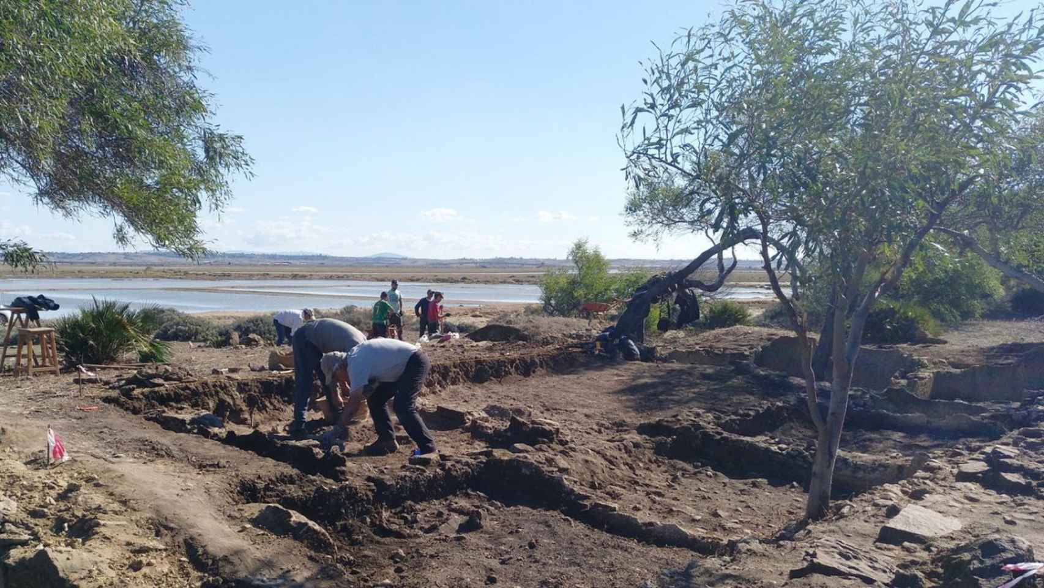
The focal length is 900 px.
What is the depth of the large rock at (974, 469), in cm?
871.1
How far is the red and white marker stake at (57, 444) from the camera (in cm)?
743.8
